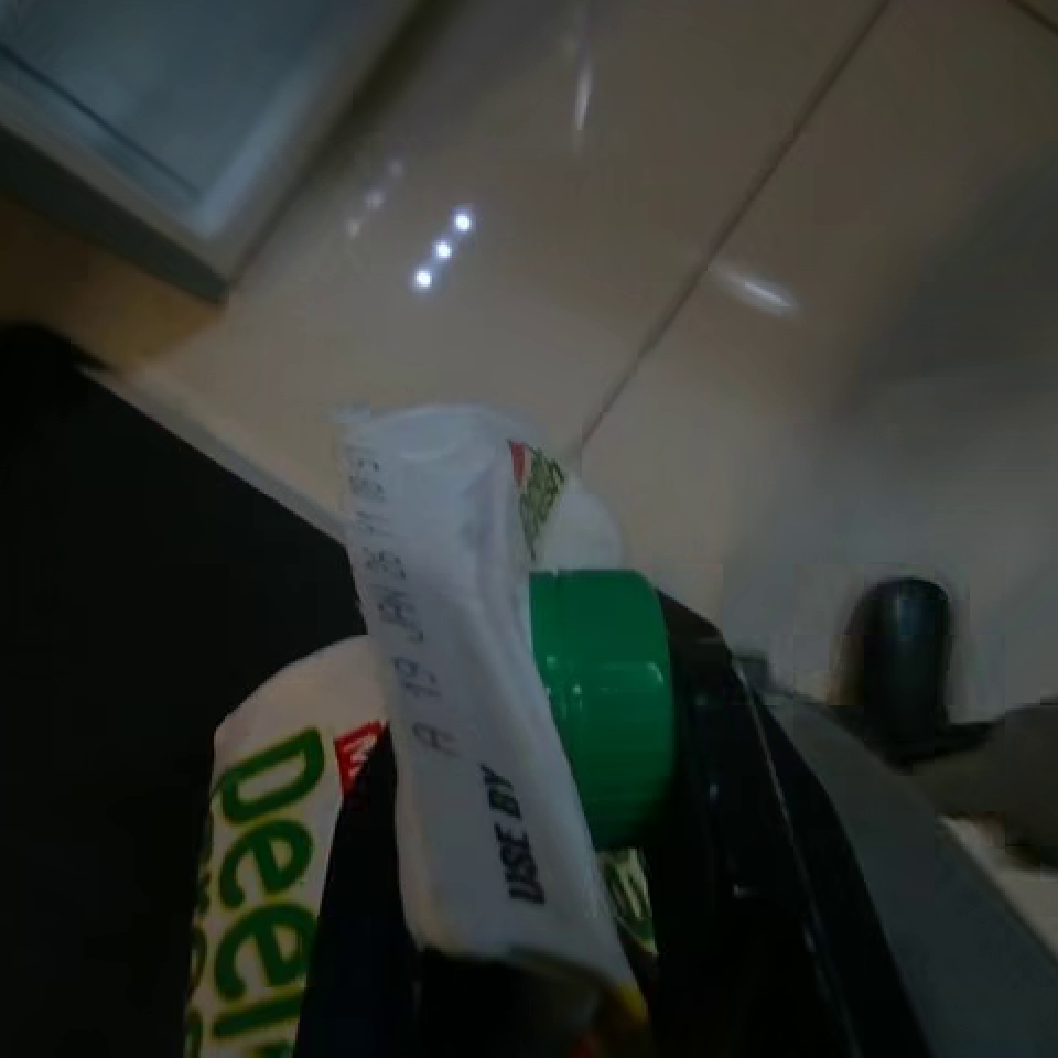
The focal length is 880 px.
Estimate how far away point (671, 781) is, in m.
0.076
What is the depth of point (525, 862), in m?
0.064
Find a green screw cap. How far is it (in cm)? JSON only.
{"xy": [607, 693], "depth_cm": 7.5}
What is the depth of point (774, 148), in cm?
60.7
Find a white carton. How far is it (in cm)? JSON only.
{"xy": [457, 726], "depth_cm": 6.7}
